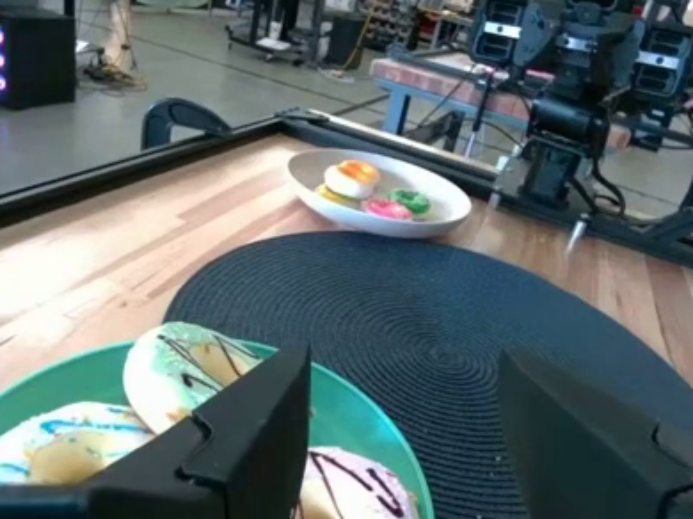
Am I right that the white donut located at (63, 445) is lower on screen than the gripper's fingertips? Yes
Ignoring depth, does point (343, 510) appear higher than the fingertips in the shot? No
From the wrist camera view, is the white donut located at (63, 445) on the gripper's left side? Yes
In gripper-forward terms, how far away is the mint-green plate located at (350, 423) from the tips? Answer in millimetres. 147 mm
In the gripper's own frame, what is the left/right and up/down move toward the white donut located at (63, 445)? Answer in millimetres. Left: 130 mm / down: 85 mm
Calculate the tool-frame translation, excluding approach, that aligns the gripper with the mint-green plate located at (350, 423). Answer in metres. Left: 0.018 m / down: 0.111 m
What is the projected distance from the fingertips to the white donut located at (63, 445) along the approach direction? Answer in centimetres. 9.3 cm
